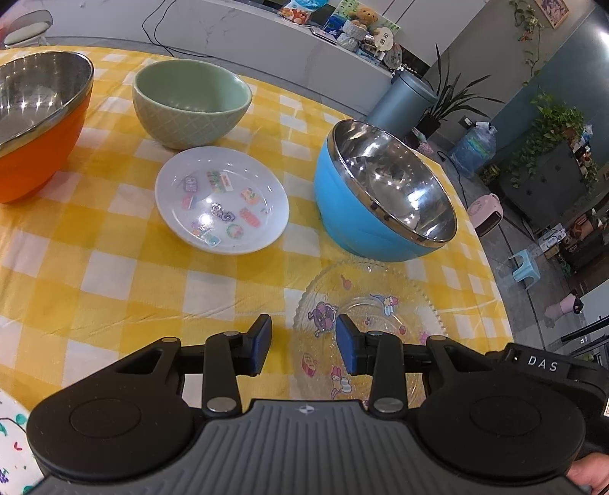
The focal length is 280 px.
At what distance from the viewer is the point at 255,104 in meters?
0.304

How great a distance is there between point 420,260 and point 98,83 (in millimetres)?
410

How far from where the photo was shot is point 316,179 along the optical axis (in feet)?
0.678

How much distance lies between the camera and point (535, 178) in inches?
74.39

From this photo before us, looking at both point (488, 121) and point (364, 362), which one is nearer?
point (364, 362)

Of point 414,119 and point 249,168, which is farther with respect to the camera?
point 414,119

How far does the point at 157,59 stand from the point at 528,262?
202.6 centimetres

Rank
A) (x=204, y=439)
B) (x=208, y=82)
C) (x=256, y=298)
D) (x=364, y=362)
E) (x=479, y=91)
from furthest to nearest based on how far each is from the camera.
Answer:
(x=479, y=91) → (x=208, y=82) → (x=256, y=298) → (x=364, y=362) → (x=204, y=439)

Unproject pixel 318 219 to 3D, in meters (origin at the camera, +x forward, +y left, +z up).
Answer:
(0.245, -0.011, 0.029)

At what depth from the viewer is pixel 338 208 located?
191 mm

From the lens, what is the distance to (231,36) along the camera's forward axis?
1.087 metres

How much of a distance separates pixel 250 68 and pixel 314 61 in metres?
0.343

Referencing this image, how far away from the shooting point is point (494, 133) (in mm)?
1734

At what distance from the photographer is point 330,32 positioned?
126.6cm

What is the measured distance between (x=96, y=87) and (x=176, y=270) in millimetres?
239

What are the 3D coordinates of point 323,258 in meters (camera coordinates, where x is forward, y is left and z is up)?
(0.225, -0.015, -0.004)

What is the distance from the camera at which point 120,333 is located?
0.127 meters

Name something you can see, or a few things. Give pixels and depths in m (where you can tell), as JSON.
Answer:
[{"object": "glass plate", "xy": [373, 305]}, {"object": "blue bowl", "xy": [381, 190], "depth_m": 0.245}, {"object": "green bowl", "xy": [190, 103], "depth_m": 0.219}, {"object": "table", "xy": [114, 274], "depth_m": 0.141}, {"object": "orange bowl", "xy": [34, 126]}, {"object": "white plate", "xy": [223, 200], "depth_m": 0.203}]
